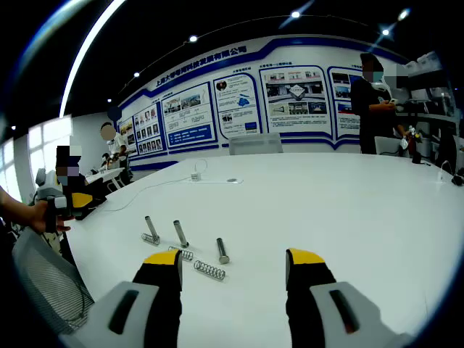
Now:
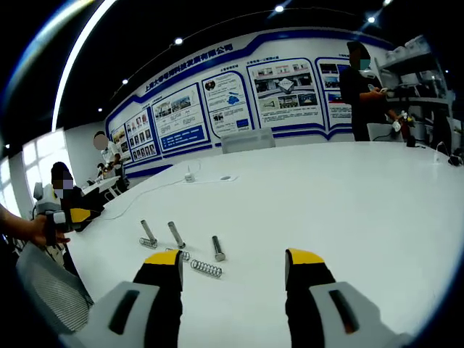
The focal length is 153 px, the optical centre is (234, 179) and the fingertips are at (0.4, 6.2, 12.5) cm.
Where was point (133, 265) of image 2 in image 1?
[133, 260]
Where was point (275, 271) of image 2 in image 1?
[276, 275]
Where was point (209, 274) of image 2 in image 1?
[212, 276]
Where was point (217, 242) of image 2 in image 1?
[221, 244]
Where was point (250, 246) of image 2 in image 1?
[254, 251]
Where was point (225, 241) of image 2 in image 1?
[228, 243]
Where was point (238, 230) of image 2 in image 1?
[242, 234]
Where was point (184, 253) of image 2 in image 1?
[188, 252]
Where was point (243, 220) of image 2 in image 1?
[248, 224]
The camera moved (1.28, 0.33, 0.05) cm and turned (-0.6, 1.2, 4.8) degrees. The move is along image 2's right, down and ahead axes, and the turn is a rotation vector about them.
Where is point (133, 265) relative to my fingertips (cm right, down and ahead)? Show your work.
In image 1: (133, 260)
Lens distortion: too large to triangulate
Depth by eye ≈ 22.0 cm
Right of the camera ≈ -20.4 cm
Down from the camera ≈ 17.3 cm
Offset = (right, down, depth) − fingertips = (-20.4, 17.3, 22.0) − (0.4, 6.2, 12.5) = (-20.8, 11.1, 9.5) cm
Is that point where the fingertips would close? no
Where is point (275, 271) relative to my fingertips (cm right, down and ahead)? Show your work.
In image 1: (276, 275)
Lens distortion: too large to triangulate
Depth by eye ≈ 18.2 cm
Right of the camera ≈ 5.7 cm
Down from the camera ≈ 12.9 cm
Offset = (right, down, depth) − fingertips = (5.7, 12.9, 18.2) − (0.4, 6.2, 12.5) = (5.3, 6.7, 5.7) cm
Is that point where the fingertips would close? no
